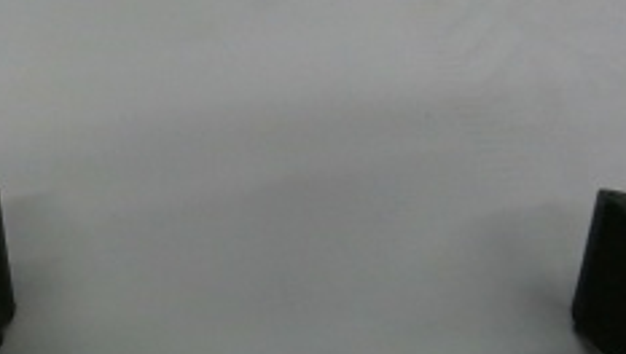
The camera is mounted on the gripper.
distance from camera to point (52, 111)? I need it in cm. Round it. 12 centimeters
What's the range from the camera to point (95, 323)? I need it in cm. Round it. 10 centimeters
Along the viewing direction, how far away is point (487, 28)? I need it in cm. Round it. 14 centimeters
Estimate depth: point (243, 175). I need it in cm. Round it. 12 centimeters
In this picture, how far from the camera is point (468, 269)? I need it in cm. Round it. 12 centimeters
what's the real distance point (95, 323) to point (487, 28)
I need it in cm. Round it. 11 centimeters
